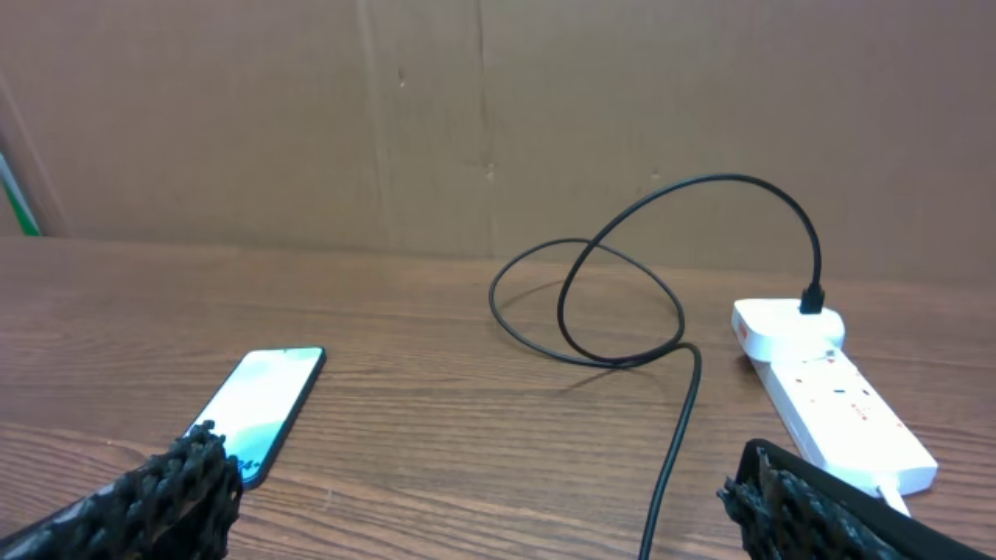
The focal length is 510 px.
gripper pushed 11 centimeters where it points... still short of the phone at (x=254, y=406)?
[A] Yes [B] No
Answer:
A
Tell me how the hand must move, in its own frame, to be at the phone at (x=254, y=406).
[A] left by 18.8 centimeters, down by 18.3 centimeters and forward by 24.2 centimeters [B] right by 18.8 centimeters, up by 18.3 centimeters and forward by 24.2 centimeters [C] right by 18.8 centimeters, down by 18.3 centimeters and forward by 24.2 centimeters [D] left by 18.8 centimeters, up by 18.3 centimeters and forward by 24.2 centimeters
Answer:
A
